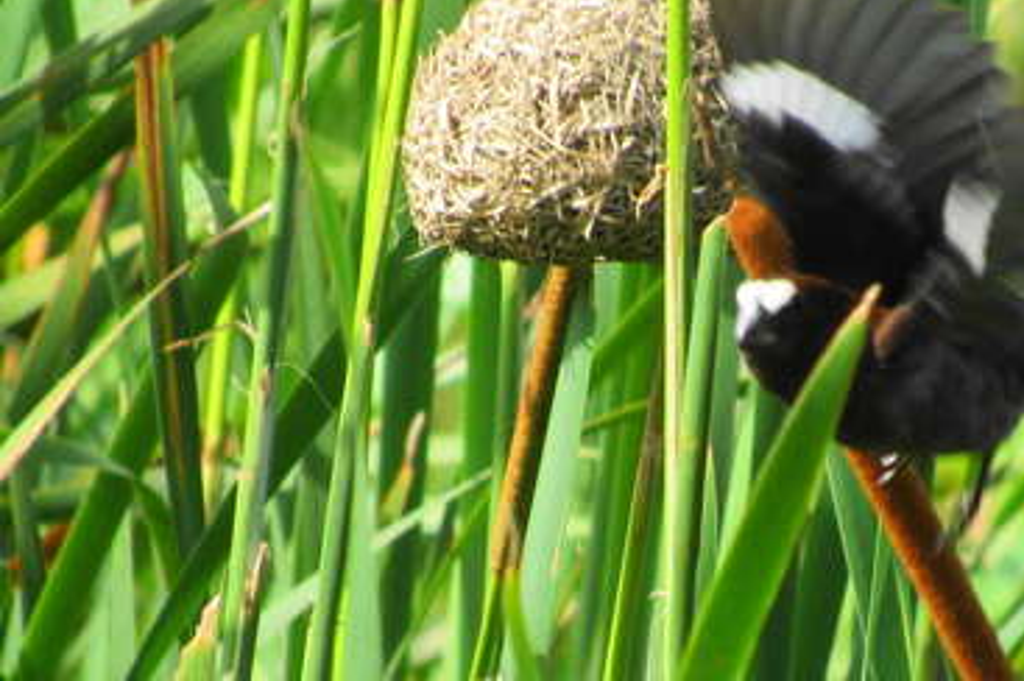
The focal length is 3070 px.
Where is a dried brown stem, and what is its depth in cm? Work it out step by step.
Position in the image: (534, 417)
Edges: (500, 573), (565, 266)
Size in the image = sqrt((565 - 500)^2 + (573 - 266)^2) = 314 px
Real size ≈ 12.0 cm
Distance = focal length * real size / size in the image = 3070 * 12.0 / 314 = 117.3 cm
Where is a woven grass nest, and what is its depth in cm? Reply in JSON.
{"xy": [559, 115], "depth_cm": 119.7}
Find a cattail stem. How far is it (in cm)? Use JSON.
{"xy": [163, 224], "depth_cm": 125.5}
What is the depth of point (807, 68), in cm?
119.1
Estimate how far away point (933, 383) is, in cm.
122.7
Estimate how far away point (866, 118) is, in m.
1.212
